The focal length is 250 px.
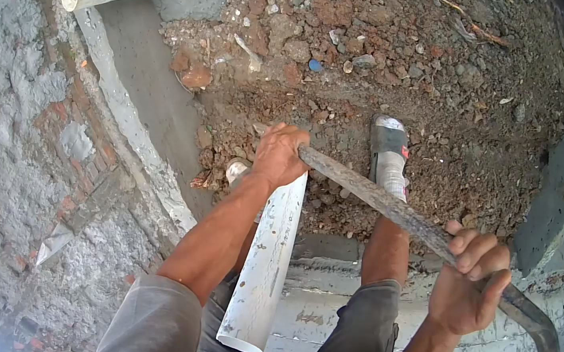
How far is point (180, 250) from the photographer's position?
0.938ft

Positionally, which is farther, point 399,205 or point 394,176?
point 394,176

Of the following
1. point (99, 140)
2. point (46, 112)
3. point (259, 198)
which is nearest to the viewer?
point (259, 198)

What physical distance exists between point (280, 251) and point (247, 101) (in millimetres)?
468

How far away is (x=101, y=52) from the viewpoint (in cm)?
45.1

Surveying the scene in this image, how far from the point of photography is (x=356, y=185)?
0.302 metres

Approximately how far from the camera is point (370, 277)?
45.3 cm

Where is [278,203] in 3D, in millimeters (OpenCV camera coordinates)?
(-8, 63, 575)

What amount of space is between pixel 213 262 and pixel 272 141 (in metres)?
0.206

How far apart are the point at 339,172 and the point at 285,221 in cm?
24.5

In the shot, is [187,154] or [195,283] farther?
[187,154]

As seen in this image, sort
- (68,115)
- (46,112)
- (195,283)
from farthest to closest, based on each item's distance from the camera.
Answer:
(68,115)
(46,112)
(195,283)

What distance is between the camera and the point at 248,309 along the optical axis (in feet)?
1.225

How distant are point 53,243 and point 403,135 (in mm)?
1272

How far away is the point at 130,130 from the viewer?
0.587 m

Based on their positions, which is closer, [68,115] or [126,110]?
[126,110]

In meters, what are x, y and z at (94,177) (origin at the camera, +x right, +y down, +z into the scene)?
(-0.826, -0.003, 0.857)

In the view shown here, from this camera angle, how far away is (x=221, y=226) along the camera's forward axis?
1.046 ft

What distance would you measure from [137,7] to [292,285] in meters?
1.053

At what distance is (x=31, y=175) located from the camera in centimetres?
54.3

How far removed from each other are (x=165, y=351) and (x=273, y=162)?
295 mm

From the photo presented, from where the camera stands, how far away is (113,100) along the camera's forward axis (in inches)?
20.64

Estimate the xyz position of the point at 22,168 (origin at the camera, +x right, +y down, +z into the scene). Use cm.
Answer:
(-91.9, -4.5, 50.5)
